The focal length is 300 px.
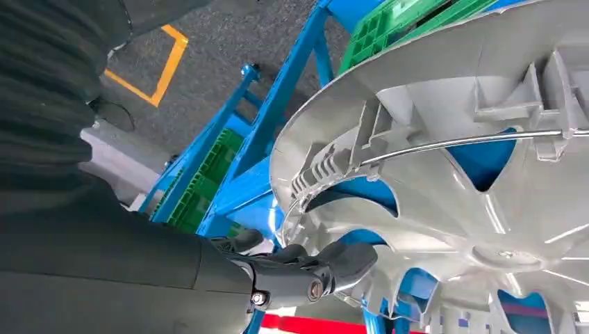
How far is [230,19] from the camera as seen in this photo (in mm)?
964

